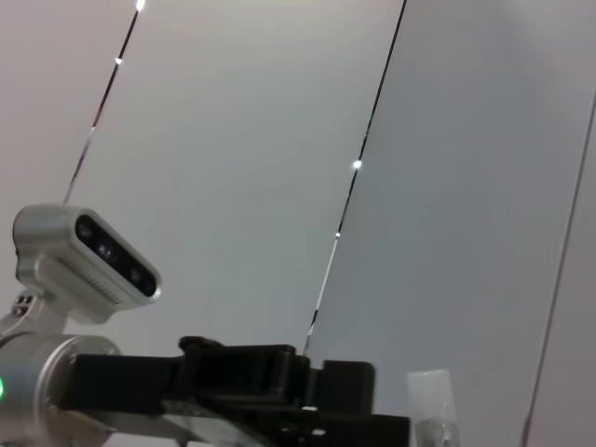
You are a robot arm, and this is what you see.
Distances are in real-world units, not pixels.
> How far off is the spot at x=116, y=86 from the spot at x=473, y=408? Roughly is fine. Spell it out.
six hundred thirteen millimetres
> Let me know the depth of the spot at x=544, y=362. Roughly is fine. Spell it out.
five hundred sixty-one millimetres
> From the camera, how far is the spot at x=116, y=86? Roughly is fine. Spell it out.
seven hundred eighty-five millimetres
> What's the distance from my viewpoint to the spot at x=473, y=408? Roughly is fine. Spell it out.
six hundred eleven millimetres
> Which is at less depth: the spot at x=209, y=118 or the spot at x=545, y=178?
the spot at x=545, y=178
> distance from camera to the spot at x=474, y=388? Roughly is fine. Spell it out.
six hundred nineteen millimetres
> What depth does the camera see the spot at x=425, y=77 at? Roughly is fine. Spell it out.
eight hundred eighty-eight millimetres
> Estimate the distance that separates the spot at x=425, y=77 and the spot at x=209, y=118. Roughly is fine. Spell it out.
three hundred forty-two millimetres
